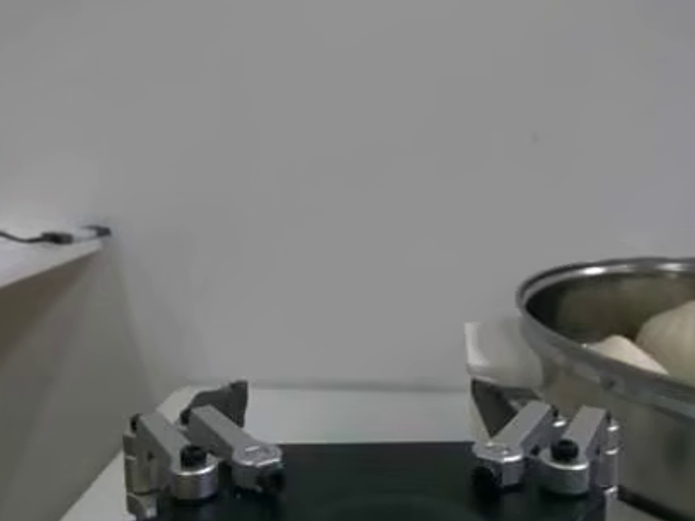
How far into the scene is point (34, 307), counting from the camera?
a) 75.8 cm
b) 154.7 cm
a
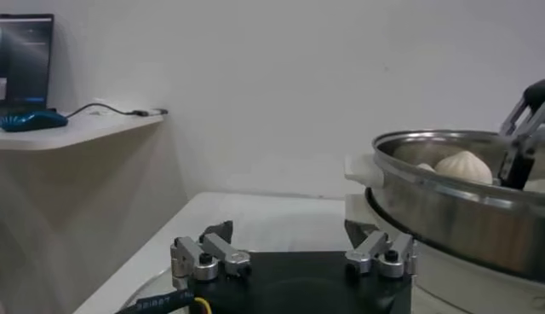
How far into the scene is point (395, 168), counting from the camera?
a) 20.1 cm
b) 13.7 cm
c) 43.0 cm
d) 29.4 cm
d
